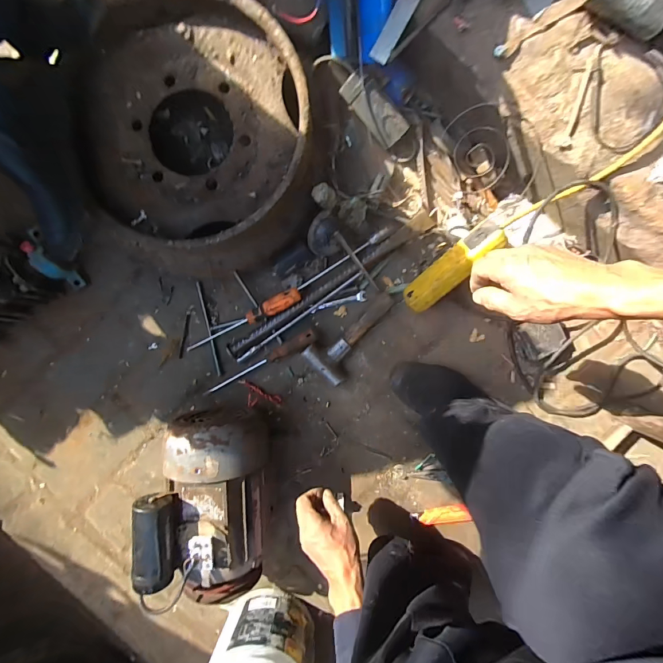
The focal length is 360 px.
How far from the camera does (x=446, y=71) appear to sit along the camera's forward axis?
1.915 feet

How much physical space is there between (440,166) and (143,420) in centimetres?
78.1

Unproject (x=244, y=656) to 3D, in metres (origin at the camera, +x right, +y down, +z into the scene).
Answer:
(-0.145, 0.542, 0.602)

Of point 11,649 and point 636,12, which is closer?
point 636,12

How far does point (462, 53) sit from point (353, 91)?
0.169 meters

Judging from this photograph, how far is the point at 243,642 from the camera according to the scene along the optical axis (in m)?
0.639

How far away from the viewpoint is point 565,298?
34.6 centimetres

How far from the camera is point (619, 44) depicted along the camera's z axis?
0.516 meters

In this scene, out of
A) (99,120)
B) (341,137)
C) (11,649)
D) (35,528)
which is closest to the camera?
(99,120)

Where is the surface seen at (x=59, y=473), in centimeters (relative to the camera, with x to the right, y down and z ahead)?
(-60.9, 31.8, 80.6)

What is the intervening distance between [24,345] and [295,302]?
0.583m

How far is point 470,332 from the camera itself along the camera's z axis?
2.322 feet

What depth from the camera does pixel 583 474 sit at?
241 mm

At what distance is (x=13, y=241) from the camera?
2.268ft

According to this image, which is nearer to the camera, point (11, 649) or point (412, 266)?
point (412, 266)

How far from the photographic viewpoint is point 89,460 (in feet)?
2.558

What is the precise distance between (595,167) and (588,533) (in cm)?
55.5

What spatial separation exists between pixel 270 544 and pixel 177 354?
0.425m

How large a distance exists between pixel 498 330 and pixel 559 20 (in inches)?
18.60

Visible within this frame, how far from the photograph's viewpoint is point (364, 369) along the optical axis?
72.0cm

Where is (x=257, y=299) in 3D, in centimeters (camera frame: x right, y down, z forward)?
(-14.6, -6.2, 71.3)

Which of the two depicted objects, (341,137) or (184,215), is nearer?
(184,215)

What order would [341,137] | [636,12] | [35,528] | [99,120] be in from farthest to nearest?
[35,528], [341,137], [99,120], [636,12]
